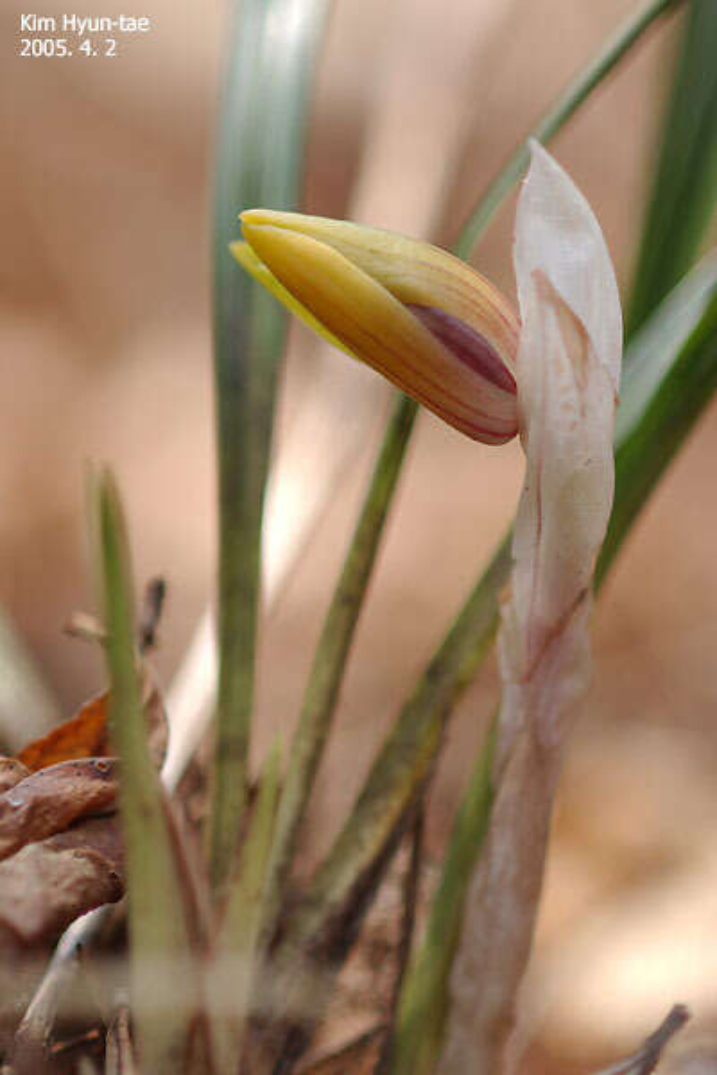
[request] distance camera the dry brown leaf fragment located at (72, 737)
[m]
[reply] That's 0.131 m.
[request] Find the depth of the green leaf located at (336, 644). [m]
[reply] Close to 0.141 m.
